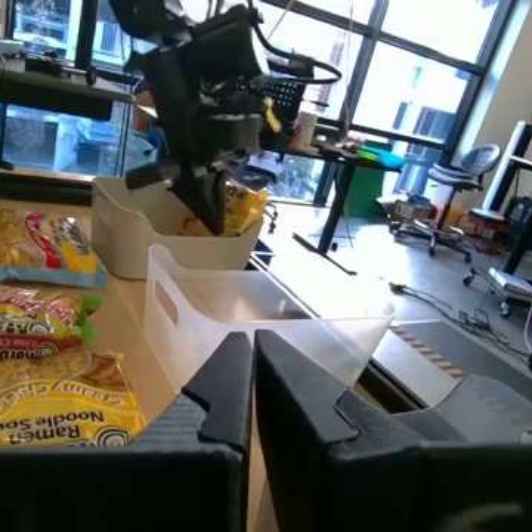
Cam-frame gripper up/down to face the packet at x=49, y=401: down
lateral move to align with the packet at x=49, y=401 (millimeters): left: 109
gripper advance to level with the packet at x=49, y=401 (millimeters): 148
